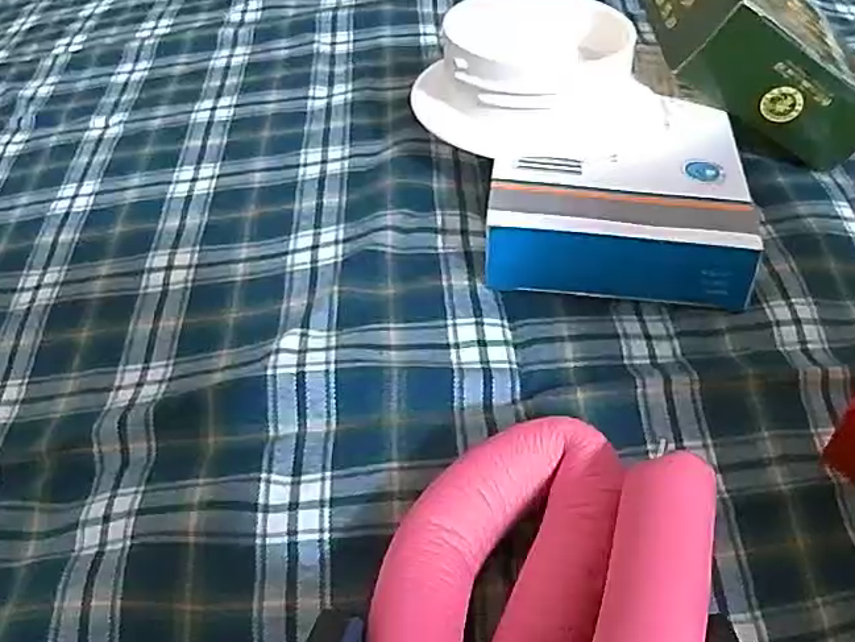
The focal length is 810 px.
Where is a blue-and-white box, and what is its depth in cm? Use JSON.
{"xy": [651, 212], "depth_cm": 18.1}
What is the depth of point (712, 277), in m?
0.181
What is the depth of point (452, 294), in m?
0.184
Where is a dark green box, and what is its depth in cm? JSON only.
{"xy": [739, 40], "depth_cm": 19.1}
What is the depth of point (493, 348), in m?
0.175
